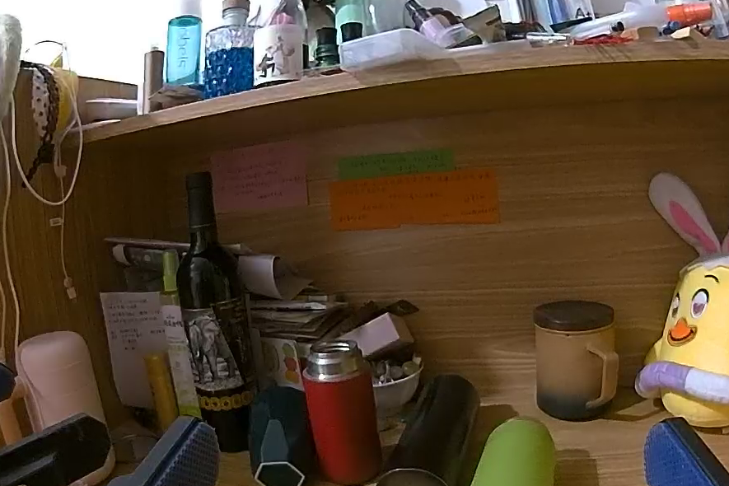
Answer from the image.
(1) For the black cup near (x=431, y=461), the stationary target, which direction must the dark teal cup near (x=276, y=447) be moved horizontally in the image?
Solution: right
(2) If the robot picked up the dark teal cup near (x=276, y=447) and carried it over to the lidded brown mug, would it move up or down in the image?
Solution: up
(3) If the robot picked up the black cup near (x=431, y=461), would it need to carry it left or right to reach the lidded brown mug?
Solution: right
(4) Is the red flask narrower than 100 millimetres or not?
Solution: yes
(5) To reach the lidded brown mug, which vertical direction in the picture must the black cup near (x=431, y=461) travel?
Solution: up
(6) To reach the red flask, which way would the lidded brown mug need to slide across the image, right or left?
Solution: left
